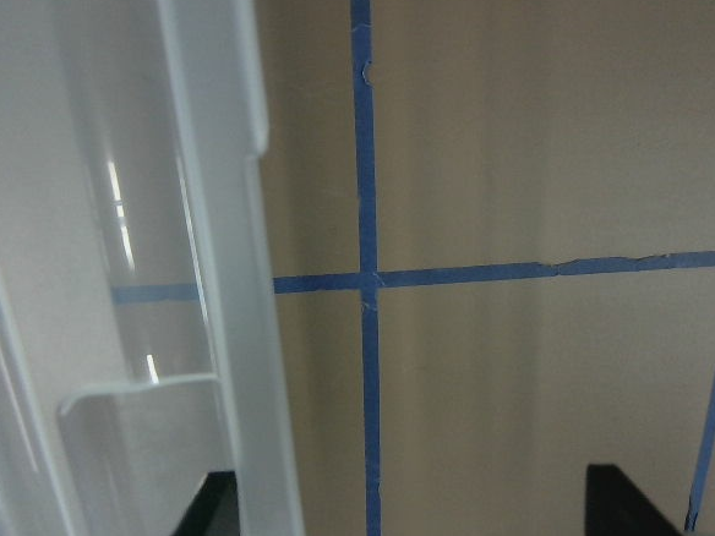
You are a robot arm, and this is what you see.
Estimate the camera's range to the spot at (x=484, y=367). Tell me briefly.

From the lens, the spot at (x=484, y=367) is about 14.1 in away.

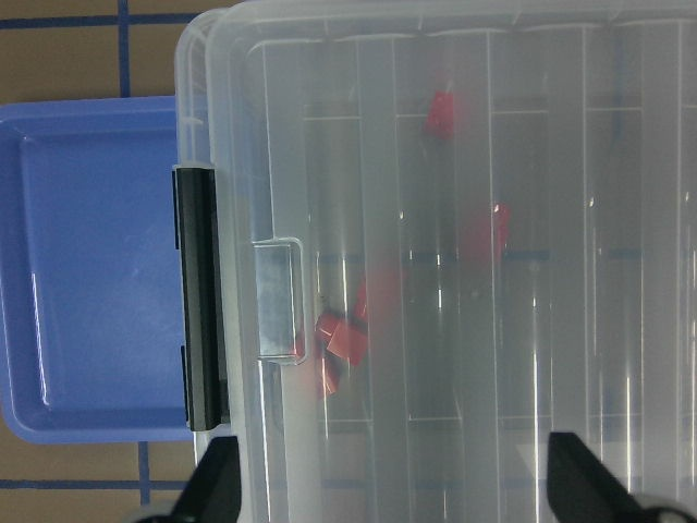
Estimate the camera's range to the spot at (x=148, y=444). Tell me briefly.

From the lens, the spot at (x=148, y=444) is about 20.6 in away.

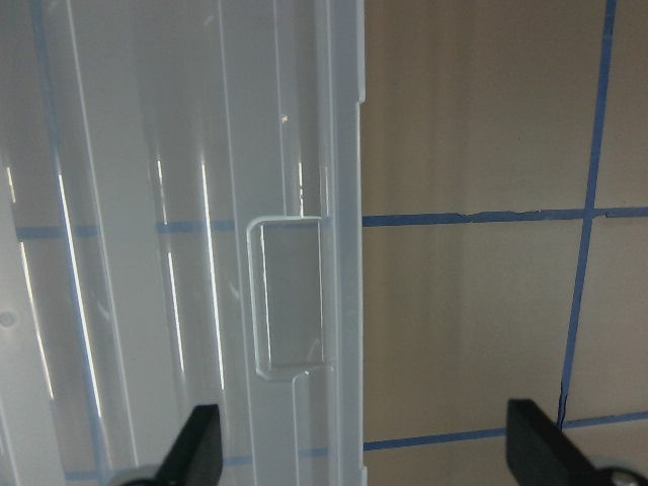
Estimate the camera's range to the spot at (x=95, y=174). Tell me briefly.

From the lens, the spot at (x=95, y=174) is about 15.0 in away.

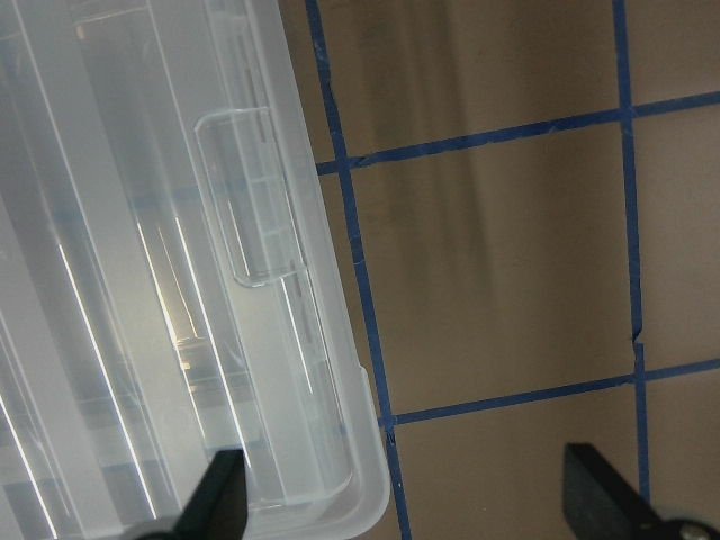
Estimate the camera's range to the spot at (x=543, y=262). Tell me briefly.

From the lens, the spot at (x=543, y=262) is about 18.1 in away.

